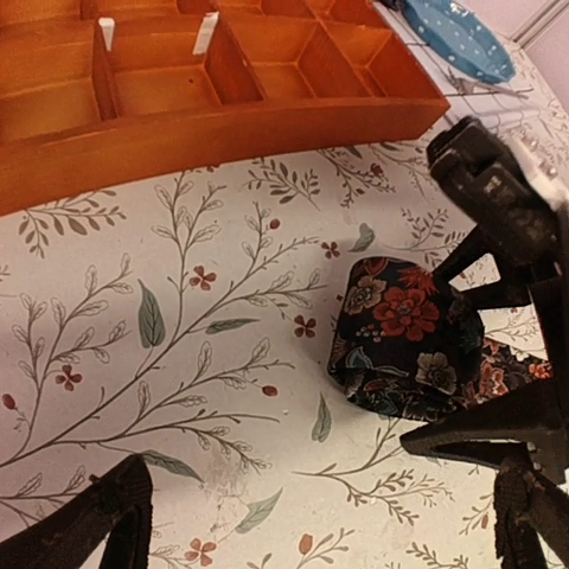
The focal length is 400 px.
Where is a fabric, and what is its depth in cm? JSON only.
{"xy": [414, 356], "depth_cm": 18.0}
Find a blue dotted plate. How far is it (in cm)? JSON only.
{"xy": [453, 32], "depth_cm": 47.2}
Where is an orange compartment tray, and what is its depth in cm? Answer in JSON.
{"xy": [61, 115], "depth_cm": 19.9}
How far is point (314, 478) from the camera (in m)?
0.195
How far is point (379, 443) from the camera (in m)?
0.218
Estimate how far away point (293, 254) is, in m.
0.240
